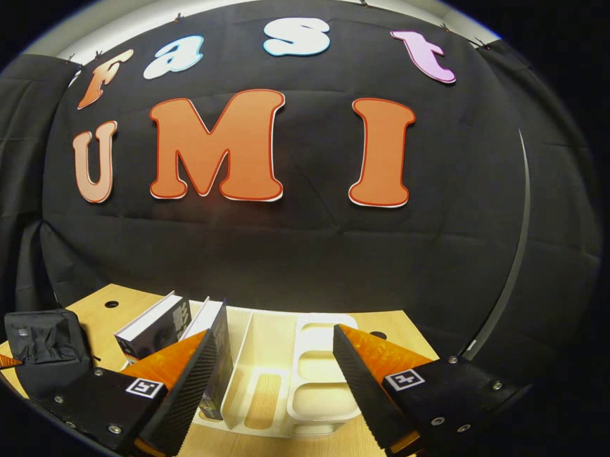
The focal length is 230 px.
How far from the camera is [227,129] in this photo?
0.46 m

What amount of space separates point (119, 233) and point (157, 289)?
0.859 ft

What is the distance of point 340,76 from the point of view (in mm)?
425

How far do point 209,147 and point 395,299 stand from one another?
71.9cm

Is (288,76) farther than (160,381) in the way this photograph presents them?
Yes

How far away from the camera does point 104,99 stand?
1.362ft

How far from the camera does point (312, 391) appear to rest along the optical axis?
0.750ft

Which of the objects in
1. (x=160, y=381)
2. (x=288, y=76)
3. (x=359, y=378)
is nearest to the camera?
(x=160, y=381)

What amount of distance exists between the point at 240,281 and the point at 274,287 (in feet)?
0.33

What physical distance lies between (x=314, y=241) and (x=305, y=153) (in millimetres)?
243

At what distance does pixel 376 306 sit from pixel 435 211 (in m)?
0.37

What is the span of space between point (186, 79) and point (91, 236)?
2.343ft

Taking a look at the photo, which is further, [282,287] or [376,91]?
[282,287]

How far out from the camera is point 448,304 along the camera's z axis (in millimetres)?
648

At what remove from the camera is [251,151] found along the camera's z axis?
482mm

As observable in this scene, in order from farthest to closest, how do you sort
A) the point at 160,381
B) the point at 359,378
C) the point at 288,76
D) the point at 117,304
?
the point at 117,304 > the point at 288,76 > the point at 359,378 > the point at 160,381

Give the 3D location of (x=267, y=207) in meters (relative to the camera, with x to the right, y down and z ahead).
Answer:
(-0.090, -0.058, 0.534)

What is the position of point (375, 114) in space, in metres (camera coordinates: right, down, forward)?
(0.177, -0.297, 0.452)

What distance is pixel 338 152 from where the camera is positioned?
0.49 meters

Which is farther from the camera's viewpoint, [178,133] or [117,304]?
[117,304]

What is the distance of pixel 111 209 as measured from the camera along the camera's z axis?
52.9 centimetres

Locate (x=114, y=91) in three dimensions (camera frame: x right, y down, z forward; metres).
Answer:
(-0.602, -0.544, 0.412)

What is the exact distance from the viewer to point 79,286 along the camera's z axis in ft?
2.08
